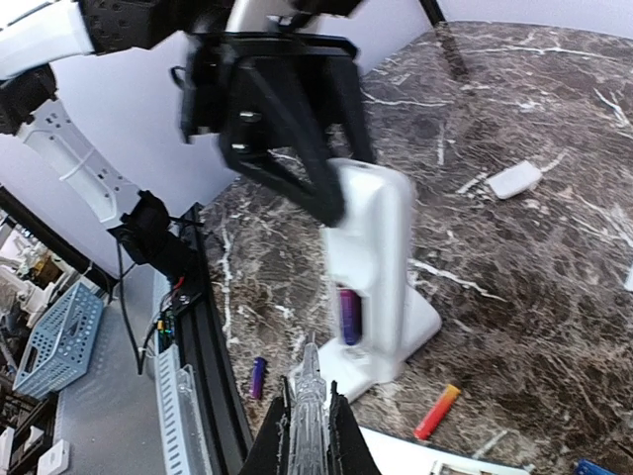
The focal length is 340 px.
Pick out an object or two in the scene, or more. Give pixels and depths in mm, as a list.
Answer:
- held remote (371, 257): 145 mm
- purple battery (347, 315): 175 mm

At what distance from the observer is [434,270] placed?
28.0 cm

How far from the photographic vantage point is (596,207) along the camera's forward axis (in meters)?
0.21

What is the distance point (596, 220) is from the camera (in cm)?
20.7

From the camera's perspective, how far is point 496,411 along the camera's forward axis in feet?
0.59

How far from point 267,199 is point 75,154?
0.30m

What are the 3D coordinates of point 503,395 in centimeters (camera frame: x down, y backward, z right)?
(10.5, -18.4, 13.2)

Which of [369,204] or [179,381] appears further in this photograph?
[179,381]

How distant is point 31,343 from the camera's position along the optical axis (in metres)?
0.64

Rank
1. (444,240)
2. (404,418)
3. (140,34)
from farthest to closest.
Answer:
(444,240)
(404,418)
(140,34)

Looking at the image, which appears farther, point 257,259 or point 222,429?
point 257,259

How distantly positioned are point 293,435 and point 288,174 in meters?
0.12

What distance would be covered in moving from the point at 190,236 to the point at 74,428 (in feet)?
1.41

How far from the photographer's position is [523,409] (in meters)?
0.17

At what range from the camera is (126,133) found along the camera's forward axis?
587 mm

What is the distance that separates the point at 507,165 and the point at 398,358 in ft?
0.80

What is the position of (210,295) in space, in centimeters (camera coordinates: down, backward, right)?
(7.9, -45.5, -13.5)

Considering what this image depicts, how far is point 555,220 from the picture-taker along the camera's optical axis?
23.4 cm
